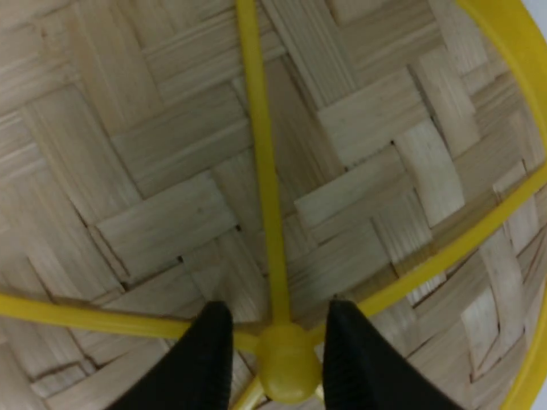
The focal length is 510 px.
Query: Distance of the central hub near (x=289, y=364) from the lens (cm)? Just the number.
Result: 11.7
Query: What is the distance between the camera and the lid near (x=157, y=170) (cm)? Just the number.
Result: 11.9
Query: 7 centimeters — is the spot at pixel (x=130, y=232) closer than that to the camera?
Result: No.
